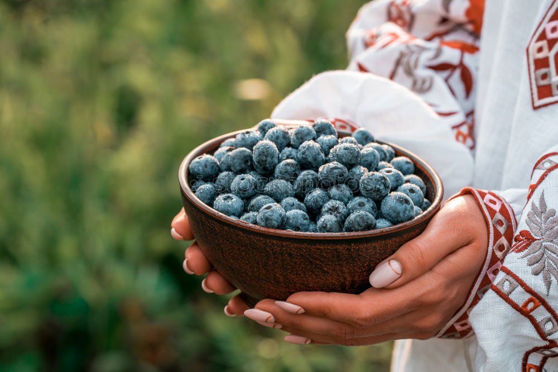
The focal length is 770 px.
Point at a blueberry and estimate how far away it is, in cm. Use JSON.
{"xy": [397, 208], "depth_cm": 44.7}
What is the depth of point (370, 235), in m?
0.430
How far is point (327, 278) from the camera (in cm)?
44.6
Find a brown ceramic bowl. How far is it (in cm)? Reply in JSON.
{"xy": [297, 250], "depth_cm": 43.2}
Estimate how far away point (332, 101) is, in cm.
61.2
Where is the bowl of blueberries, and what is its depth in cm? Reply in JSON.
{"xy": [303, 206], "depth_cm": 46.0}
